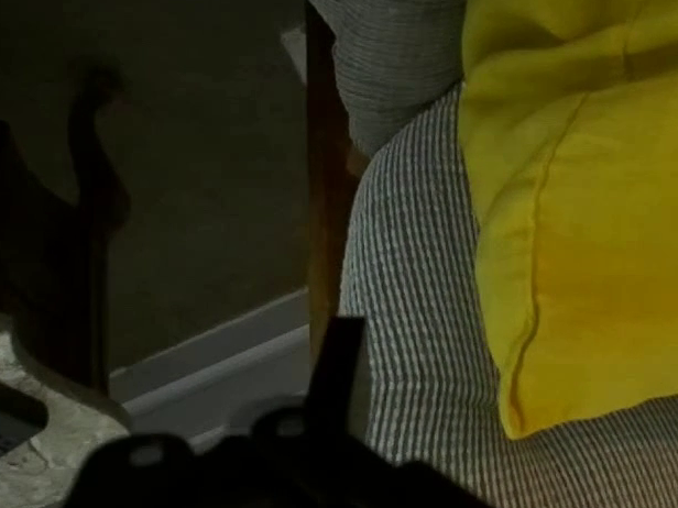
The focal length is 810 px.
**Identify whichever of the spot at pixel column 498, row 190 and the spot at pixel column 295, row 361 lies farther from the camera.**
the spot at pixel column 295, row 361

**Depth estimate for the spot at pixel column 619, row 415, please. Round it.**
roughly 40 cm

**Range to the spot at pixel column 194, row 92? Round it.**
roughly 107 cm

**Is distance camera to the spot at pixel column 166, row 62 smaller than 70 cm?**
nope

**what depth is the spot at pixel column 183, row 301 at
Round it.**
roughly 138 cm

